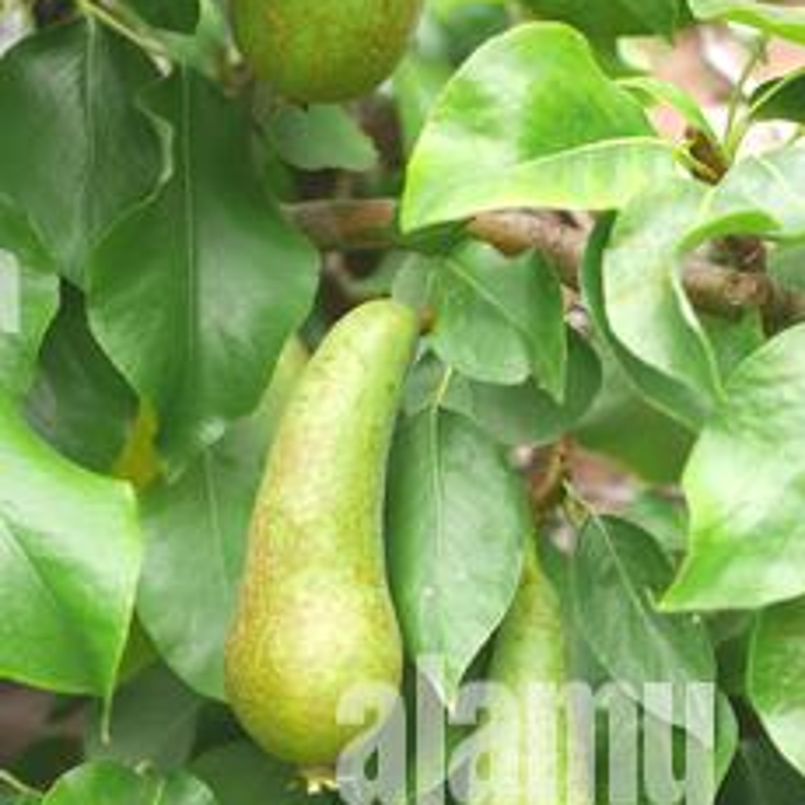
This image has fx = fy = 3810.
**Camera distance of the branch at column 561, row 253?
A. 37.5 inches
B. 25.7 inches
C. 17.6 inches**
A

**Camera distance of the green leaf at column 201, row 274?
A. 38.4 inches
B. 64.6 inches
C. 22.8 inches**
A

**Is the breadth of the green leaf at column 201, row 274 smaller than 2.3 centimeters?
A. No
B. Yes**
A

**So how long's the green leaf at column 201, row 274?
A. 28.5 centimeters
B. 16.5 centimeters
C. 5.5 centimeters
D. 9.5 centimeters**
D

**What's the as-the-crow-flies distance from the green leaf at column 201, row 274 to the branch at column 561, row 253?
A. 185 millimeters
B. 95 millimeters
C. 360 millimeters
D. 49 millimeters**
B

